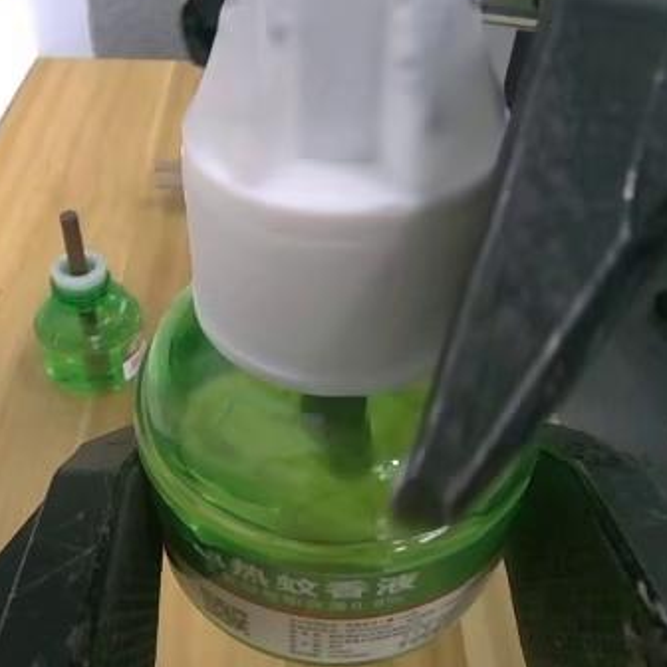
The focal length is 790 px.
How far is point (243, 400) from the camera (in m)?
0.070
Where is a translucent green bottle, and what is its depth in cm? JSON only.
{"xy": [290, 550], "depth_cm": 7.0}
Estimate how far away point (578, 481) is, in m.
0.073
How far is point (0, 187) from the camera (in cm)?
50.3
